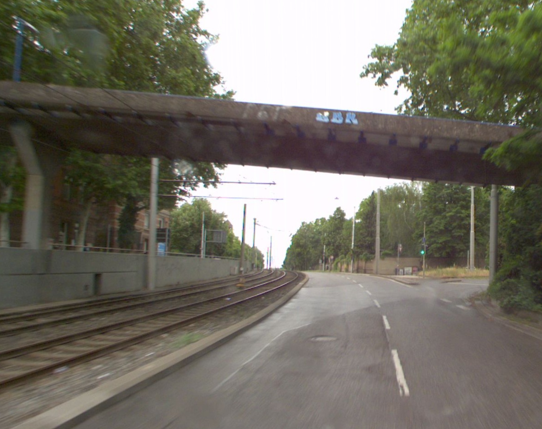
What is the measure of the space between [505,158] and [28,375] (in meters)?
9.97

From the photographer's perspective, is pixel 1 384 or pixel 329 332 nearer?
pixel 1 384

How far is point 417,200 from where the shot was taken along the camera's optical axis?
64.2 m

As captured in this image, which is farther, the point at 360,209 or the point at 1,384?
the point at 360,209

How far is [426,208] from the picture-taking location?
59.1m

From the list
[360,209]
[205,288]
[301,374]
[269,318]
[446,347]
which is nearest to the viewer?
[301,374]

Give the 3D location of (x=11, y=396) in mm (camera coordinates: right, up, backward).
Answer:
(-3417, -2521, -7121)

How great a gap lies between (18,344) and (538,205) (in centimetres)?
1270

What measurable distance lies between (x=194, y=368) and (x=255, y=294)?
16893 millimetres

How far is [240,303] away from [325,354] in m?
10.8

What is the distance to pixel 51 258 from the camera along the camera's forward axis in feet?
62.3

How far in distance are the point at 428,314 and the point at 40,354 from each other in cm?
1004

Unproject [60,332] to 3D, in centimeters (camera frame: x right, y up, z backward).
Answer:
(-498, -298, -1274)

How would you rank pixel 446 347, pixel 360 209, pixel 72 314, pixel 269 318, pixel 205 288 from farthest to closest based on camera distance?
pixel 360 209 → pixel 205 288 → pixel 72 314 → pixel 269 318 → pixel 446 347

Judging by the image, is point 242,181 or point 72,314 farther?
point 242,181

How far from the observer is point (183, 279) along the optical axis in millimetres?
31697

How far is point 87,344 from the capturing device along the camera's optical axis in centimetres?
1107

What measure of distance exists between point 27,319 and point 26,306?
9.72 ft

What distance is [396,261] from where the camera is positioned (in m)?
64.8

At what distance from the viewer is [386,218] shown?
6842cm

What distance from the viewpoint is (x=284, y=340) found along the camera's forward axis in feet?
31.7

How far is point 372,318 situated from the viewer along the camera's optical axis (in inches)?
508

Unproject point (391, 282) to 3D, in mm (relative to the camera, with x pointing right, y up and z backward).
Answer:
(8439, -4600, -29914)
